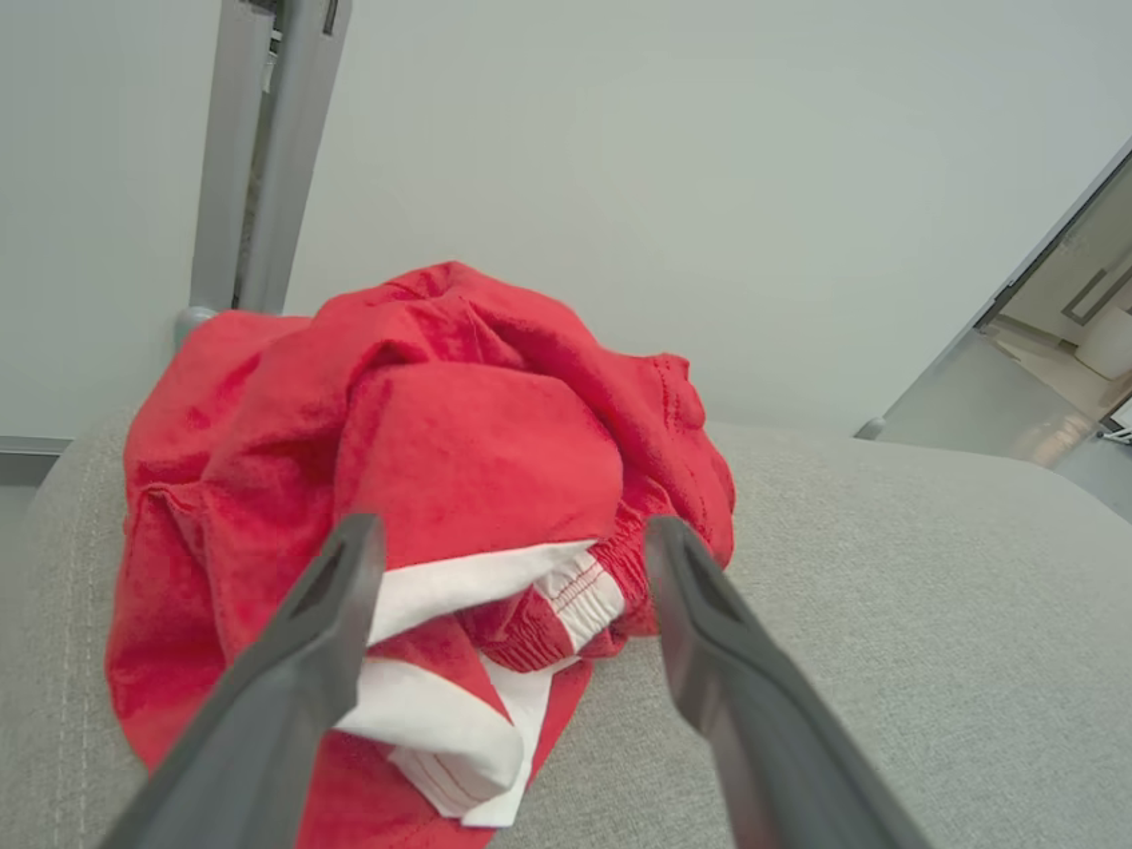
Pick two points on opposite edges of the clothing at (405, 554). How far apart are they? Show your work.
True span ≈ 20.2 cm
Endpoints: (172, 361), (580, 700)
Apparent span = sqrt((580 - 172)^2 + (700 - 361)^2) = 530 px
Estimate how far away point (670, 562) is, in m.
0.095
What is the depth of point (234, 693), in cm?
7.4
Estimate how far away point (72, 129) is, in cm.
44.2
